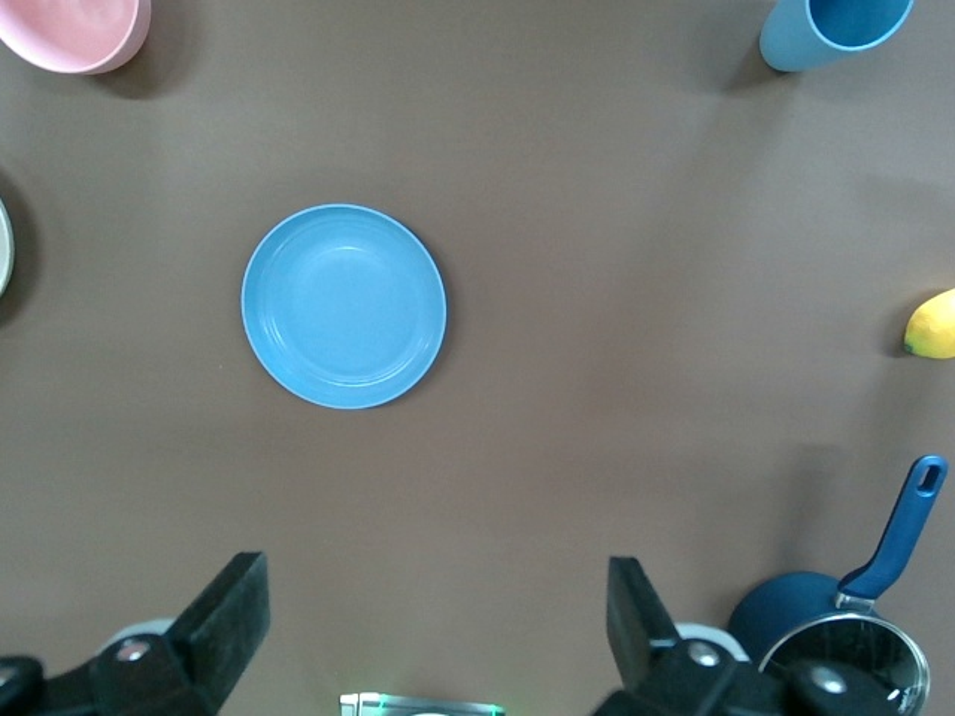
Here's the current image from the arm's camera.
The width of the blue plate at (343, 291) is 8 inches.
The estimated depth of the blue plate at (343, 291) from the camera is 23 inches.
